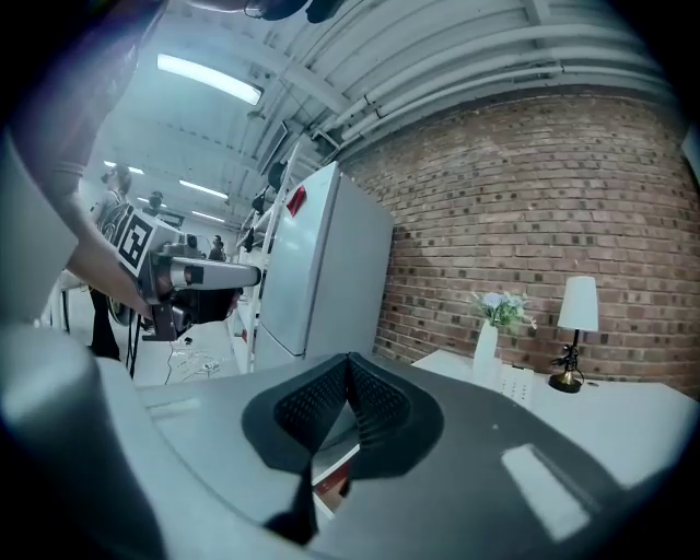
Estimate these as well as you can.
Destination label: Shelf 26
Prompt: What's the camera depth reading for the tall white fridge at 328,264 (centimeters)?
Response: Approximately 67.8 centimetres

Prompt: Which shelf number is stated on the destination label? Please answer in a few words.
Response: Shelf 26

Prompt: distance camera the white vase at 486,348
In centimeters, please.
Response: Approximately 47.9 centimetres

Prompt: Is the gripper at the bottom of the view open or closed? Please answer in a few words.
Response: Closed at the tips

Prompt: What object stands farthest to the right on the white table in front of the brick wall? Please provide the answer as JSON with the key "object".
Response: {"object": "table lamp"}

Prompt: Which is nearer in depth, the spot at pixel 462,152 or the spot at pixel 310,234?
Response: The spot at pixel 310,234

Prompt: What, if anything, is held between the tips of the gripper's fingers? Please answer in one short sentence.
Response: The gripper does not appear to be holding anything.

